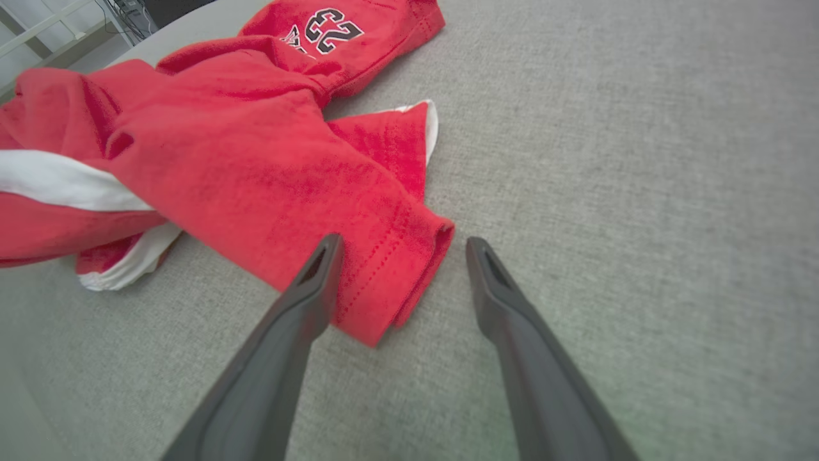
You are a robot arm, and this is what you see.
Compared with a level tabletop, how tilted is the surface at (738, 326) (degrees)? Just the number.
0
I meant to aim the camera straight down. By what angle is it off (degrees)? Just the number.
34
